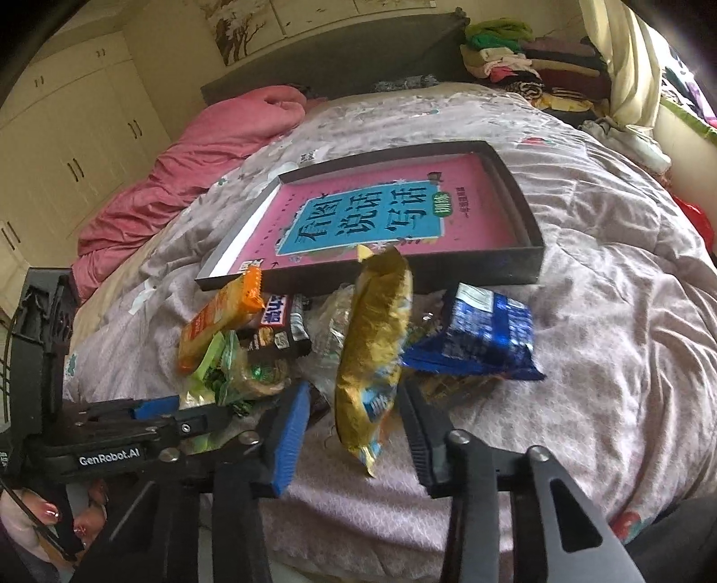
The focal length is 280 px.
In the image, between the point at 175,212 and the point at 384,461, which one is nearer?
the point at 384,461

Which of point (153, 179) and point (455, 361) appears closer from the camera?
point (455, 361)

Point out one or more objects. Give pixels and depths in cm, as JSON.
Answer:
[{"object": "shallow dark tray", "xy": [448, 271], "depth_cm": 17.2}, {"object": "dark chocolate bar", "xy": [278, 328], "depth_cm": 16.7}, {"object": "pink duvet", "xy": [201, 148], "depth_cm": 60.3}, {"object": "blue packet", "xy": [483, 341], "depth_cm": 12.1}, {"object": "long gold packet", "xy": [377, 341], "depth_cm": 11.2}]

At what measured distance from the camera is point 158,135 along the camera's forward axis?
5.984ft

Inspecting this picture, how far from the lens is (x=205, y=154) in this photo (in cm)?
62.1

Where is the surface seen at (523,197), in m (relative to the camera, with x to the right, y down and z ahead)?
(0.134, -0.093, 0.176)

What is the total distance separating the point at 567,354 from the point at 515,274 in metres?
0.064

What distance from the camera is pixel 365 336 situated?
0.366 feet

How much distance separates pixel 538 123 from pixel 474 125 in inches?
7.03

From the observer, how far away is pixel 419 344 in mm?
134

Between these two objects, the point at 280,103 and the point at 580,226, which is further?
the point at 280,103

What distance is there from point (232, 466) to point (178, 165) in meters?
0.843

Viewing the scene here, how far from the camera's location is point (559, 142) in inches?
12.40

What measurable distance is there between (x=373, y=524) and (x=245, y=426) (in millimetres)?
105

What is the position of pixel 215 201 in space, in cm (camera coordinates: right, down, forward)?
(-29.6, -23.8, 49.3)

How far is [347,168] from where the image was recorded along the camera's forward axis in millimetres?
348

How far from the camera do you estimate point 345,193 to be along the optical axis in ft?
1.056

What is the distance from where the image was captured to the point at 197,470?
0.199 ft
